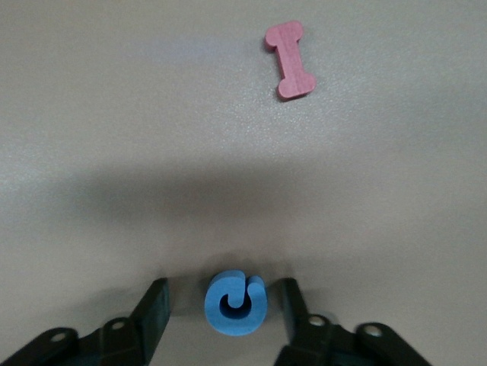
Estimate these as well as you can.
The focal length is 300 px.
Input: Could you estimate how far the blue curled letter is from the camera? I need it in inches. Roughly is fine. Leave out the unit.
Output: 5
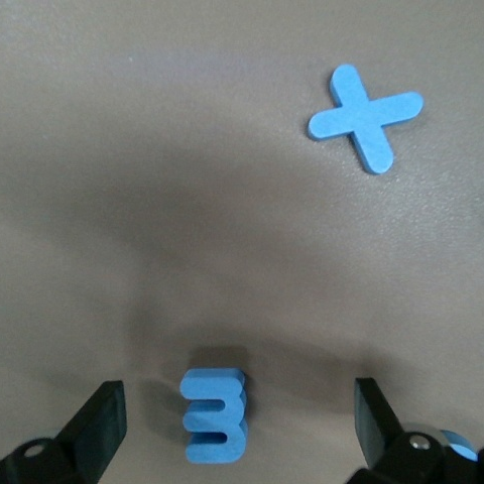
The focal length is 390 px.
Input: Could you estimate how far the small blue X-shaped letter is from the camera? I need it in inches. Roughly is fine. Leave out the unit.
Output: 5
